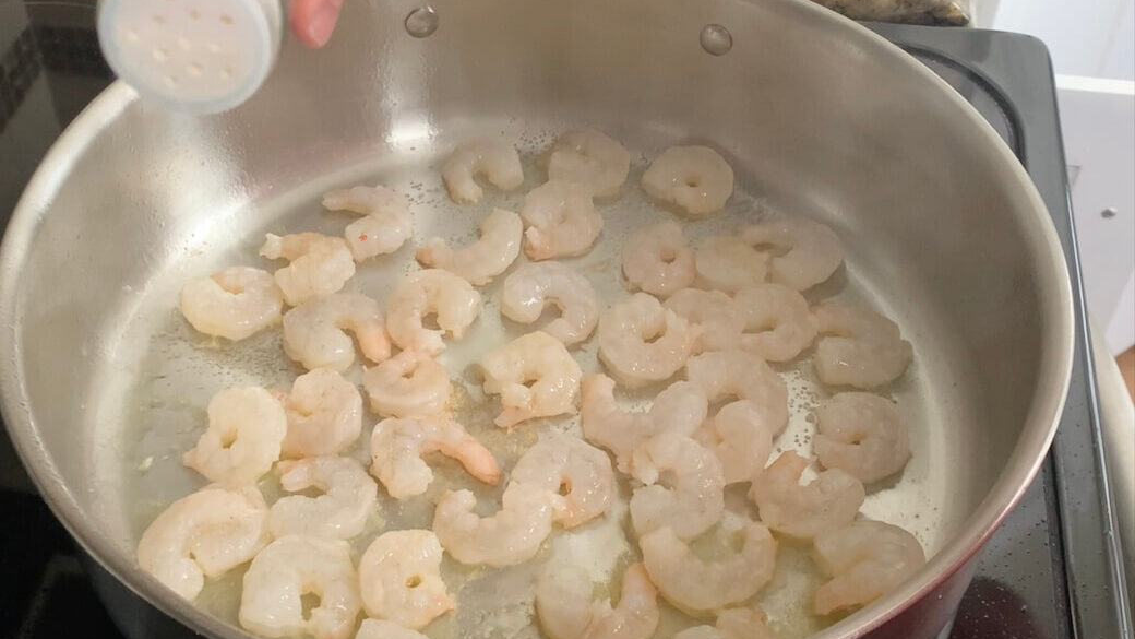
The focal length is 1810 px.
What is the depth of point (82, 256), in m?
0.54
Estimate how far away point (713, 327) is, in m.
0.54
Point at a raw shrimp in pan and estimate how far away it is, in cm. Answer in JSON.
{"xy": [204, 536], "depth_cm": 47.4}
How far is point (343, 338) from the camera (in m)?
0.53
